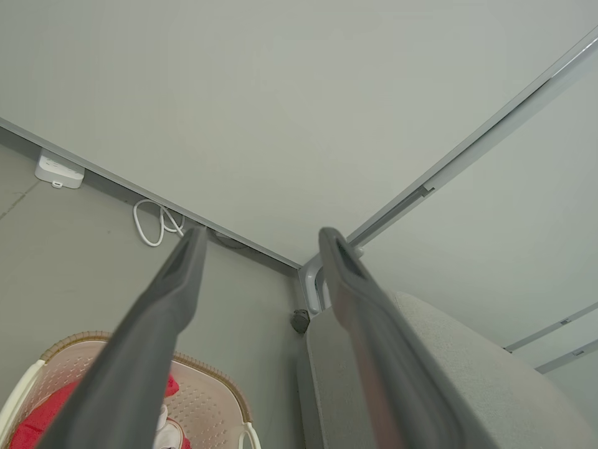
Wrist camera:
Can you tell how far point 56,78 is from the camera? Give it in metres.

0.517 m.

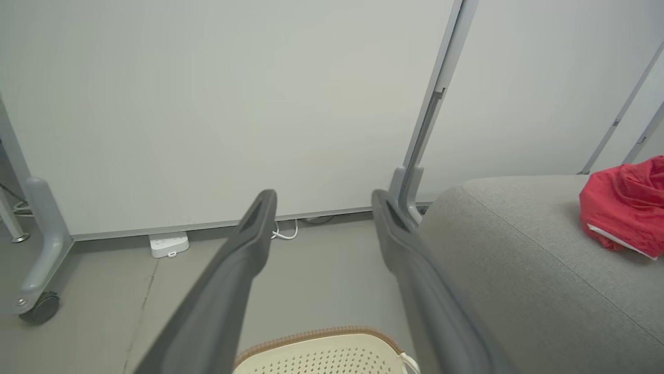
Can you tell how far point 563,280 is from the camera? Give it in metres.

0.361 m.

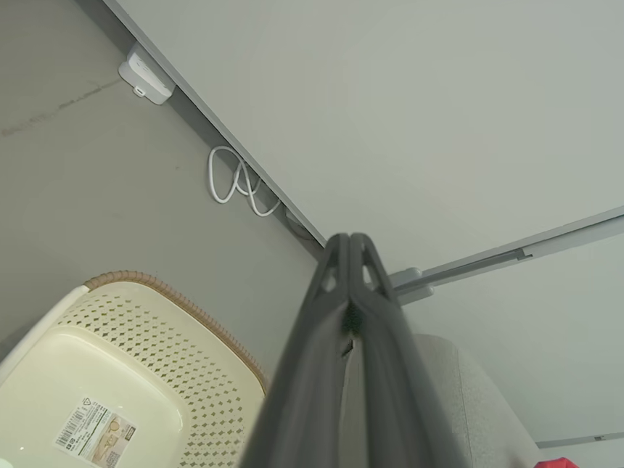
Can you tell how far point 469,175 is from the camera? Give it in metres.

0.690 m.

